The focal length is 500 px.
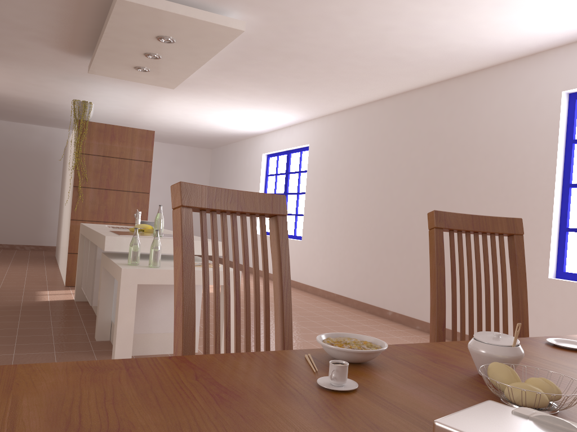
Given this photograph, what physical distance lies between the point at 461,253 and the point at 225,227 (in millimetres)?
786

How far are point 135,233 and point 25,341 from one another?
127 cm

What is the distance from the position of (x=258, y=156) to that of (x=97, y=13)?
17.2 ft

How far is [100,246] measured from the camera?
137 inches

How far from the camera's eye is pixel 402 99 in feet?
18.1

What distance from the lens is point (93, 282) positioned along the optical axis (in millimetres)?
4188

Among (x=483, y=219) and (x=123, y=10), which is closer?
(x=483, y=219)

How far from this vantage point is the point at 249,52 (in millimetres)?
4561

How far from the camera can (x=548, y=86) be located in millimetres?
3928

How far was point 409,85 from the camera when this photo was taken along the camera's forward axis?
5.20m

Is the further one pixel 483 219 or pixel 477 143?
pixel 477 143

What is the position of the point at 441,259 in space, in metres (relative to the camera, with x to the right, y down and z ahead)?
(0.46, 0.13, 1.51)

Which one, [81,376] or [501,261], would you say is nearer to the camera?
[81,376]

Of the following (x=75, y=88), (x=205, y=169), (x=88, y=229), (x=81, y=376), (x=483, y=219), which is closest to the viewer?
(x=81, y=376)

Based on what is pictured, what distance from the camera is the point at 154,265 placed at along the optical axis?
3020mm

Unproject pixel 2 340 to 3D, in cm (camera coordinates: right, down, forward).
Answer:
(-200, 87, 349)

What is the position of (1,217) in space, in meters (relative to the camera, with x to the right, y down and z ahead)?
(-5.59, 0.04, 9.73)

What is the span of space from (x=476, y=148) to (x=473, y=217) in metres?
3.22

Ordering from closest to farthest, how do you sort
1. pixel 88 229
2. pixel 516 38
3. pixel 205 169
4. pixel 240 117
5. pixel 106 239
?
1. pixel 106 239
2. pixel 516 38
3. pixel 88 229
4. pixel 240 117
5. pixel 205 169

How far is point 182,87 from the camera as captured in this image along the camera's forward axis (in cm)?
603

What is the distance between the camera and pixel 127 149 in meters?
6.22

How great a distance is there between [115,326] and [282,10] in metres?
2.43

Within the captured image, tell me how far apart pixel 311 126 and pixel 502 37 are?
12.4ft
